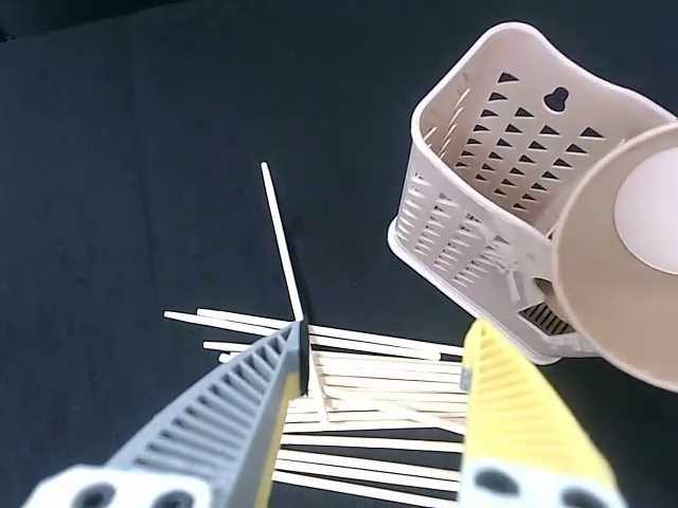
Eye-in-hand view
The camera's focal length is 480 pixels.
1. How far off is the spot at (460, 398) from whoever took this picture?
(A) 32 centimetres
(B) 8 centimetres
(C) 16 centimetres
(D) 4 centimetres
A
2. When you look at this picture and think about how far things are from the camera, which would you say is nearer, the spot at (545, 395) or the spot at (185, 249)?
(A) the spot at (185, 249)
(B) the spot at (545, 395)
B
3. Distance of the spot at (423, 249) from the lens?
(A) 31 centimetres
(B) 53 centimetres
A
